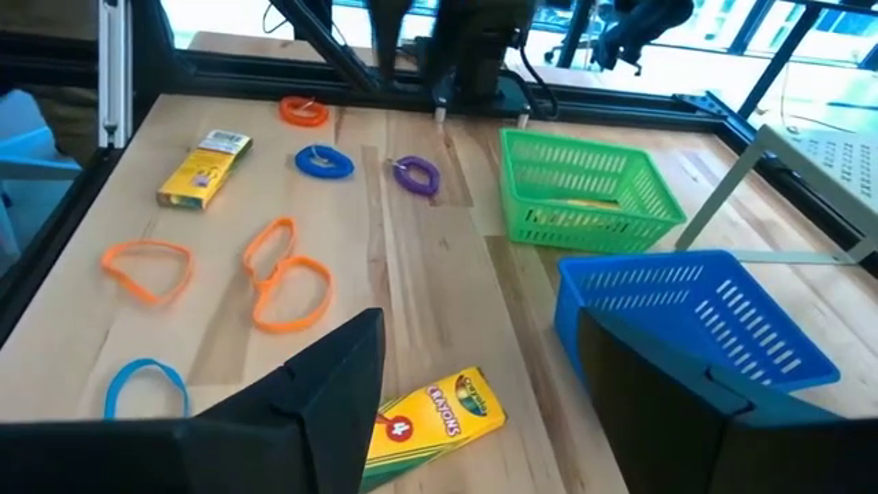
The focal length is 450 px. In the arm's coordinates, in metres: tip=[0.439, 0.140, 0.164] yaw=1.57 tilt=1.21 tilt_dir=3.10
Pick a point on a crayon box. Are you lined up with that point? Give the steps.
Crayon box: at (428, 413)
Where the gripper would land if it went straight down: below the image
Error right in the image ≈ -0.006 m
Error up in the image ≈ 0.058 m
Image right, in the arm's axes = (cos(yaw), sin(yaw)) = (cos(1.57), sin(1.57)) = (0.001, 1.000)
Image up, in the arm's axes = (-sin(yaw), cos(yaw)) = (-1.000, 0.001)
Move = error right × image right + error up × image up = -0.006 × (0.001, 1.000) + 0.058 × (-1.000, 0.001) = (-0.058, -0.006) m
Goal = tip + move = (0.439, 0.140) + (-0.058, -0.006) = (0.381, 0.134) m
Length of the move = √((-0.058)² + (-0.006)²) = 0.058 m
Lined up (within 0.02 m)? 0.058 ≥ 0.02, so no
